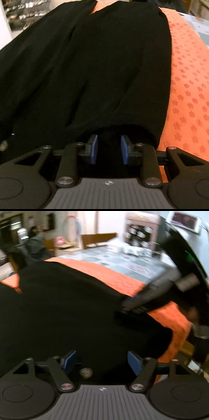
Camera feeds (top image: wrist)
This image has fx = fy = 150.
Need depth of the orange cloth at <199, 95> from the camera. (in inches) approximately 9 inches
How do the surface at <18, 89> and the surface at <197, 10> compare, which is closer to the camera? the surface at <18, 89>
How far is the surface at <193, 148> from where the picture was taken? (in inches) approximately 7 inches
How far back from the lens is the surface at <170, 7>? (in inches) approximately 26 inches
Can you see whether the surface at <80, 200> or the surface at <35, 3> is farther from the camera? the surface at <35, 3>
